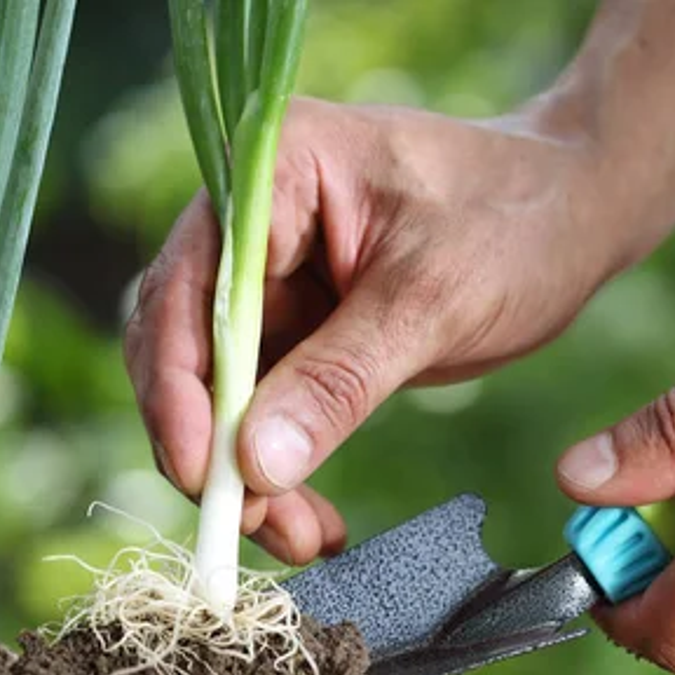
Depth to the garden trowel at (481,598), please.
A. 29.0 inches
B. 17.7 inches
A

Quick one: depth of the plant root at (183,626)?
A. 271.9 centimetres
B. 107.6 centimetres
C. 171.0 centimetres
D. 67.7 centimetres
D

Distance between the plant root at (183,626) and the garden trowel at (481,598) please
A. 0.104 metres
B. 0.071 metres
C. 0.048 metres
A

